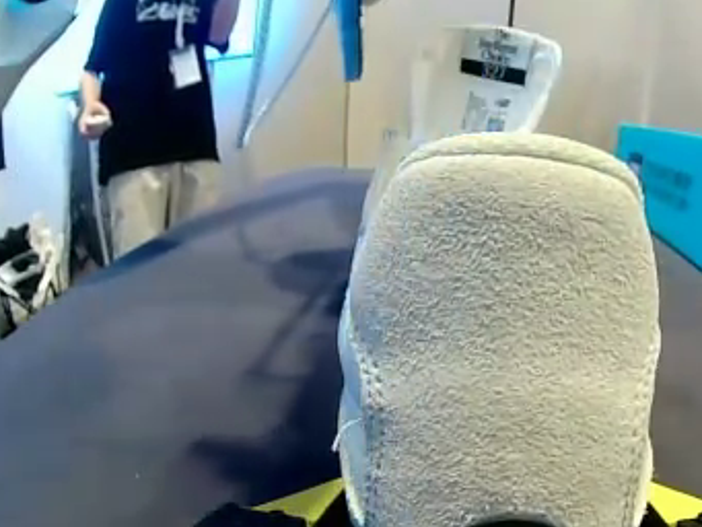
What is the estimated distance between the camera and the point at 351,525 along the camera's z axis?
0.101 m

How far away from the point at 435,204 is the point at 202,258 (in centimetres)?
38.2

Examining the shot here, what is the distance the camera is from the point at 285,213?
577 mm

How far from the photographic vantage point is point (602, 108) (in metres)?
1.459

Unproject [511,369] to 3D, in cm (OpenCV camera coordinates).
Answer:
(3.0, 2.0, 7.5)

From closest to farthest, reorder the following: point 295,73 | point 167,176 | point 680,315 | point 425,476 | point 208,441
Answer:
point 425,476 → point 208,441 → point 680,315 → point 167,176 → point 295,73

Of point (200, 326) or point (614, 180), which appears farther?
point (200, 326)

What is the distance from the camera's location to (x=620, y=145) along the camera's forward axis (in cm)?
58.8

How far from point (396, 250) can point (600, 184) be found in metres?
0.044

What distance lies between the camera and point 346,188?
732 millimetres

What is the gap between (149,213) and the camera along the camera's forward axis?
1.031m

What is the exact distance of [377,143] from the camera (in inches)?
76.06

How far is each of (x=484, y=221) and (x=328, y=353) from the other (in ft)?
0.582

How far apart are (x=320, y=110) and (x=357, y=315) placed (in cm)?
205.4

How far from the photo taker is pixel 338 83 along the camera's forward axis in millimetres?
1959

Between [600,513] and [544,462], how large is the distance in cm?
1.8

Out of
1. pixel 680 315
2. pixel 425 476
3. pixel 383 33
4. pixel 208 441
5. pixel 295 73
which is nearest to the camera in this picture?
pixel 425 476

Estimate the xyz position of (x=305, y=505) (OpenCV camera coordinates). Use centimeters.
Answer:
(-1.5, 5.9, 9.8)

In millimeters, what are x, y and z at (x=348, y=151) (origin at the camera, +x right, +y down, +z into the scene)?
(-31, -533, 2044)

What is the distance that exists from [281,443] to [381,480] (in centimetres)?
10.6

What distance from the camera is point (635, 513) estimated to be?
6.5cm

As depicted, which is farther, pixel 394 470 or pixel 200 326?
pixel 200 326

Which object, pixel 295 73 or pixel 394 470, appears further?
pixel 295 73
